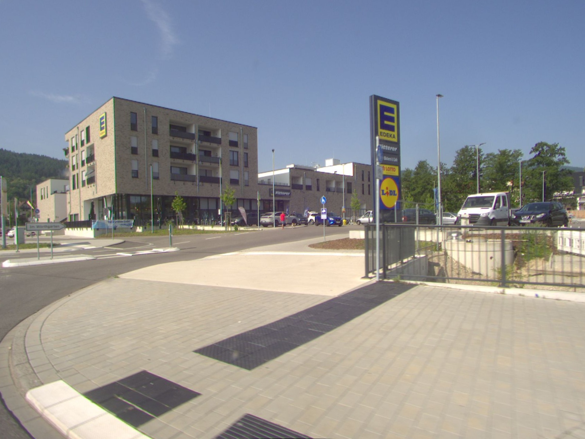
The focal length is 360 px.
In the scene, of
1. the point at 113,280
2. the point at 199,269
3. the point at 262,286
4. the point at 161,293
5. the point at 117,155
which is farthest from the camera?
the point at 117,155

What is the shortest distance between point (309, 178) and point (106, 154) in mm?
37719

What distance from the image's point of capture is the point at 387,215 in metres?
22.5

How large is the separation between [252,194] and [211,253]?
43.1 meters

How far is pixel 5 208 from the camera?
28.0 metres

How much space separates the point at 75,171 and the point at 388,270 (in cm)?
6529

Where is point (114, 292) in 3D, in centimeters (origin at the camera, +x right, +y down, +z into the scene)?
(-395, 155, 790)

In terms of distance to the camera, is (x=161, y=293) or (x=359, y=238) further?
(x=359, y=238)

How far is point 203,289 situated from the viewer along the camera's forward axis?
7890 mm

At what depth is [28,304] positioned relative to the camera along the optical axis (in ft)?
23.8

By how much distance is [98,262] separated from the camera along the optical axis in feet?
56.0

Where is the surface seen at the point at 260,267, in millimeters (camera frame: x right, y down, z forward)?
(-1063, 1538, 11988)

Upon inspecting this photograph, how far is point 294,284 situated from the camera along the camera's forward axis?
8441 millimetres

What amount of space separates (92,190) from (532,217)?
55.9 m

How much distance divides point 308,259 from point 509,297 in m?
8.02

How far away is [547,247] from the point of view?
1532cm

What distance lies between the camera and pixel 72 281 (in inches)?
422

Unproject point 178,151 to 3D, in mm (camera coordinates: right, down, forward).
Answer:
(-18903, -10881, 59564)

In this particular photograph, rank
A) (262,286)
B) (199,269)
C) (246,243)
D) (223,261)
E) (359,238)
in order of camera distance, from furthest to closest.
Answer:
(246,243), (359,238), (223,261), (199,269), (262,286)

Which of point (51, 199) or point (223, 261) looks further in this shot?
point (51, 199)

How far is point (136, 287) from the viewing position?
8.54 metres

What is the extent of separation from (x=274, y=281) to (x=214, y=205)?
52.2 meters
